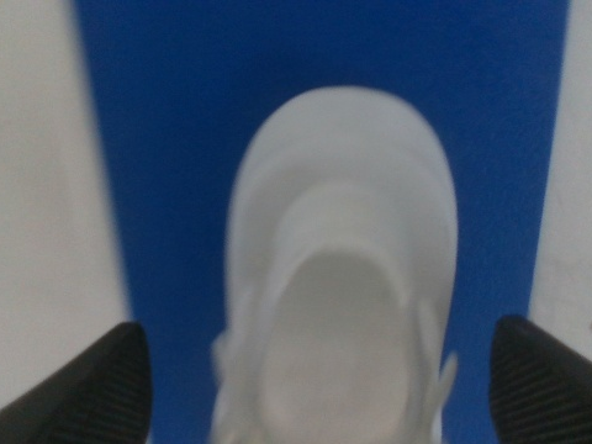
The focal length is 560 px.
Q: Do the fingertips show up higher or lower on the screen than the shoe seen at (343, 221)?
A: Lower.
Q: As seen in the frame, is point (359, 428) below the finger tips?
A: Yes.
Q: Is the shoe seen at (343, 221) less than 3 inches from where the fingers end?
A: Yes.
